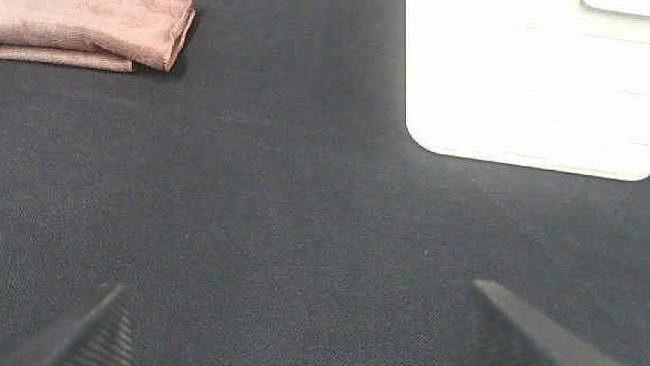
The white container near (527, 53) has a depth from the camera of 0.34 m.
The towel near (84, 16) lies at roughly 0.43 m from the camera.
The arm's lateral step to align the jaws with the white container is 0.15 m to the right.
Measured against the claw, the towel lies left.
